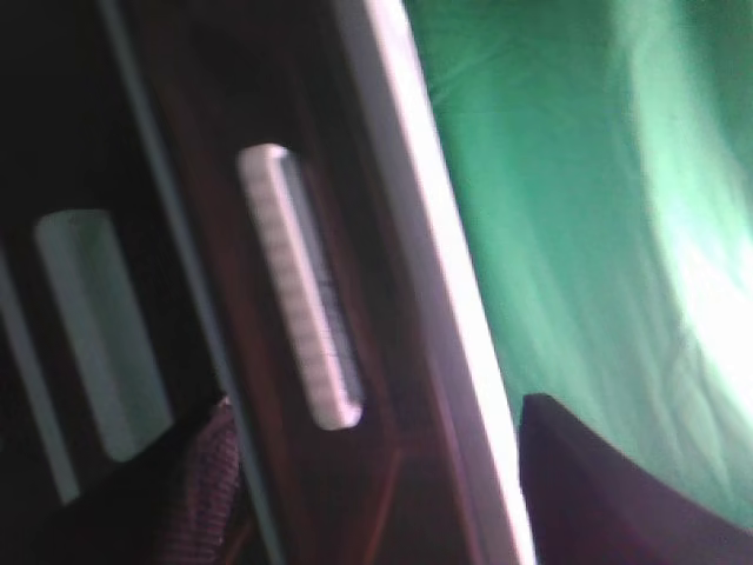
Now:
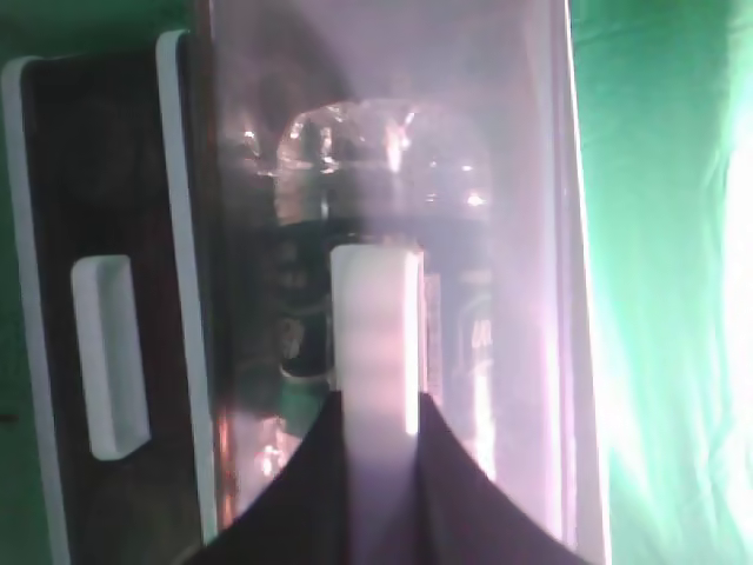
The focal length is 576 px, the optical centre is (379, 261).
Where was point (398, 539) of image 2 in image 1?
moved
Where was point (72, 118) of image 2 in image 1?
out of view
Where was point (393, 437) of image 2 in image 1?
moved
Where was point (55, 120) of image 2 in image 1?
out of view
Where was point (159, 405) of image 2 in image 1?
out of view
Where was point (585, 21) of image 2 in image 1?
out of view
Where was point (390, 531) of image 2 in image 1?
moved
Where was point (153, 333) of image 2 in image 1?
out of view
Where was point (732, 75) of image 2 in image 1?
out of view
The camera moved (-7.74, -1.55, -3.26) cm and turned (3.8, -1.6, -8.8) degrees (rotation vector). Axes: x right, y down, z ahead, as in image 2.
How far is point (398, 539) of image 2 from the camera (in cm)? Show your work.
In image 1: it moved, so can't triangulate
Estimated depth ~ 9.6 cm
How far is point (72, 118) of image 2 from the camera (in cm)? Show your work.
In image 1: out of view, so can't triangulate
Estimated depth ~ 32.4 cm
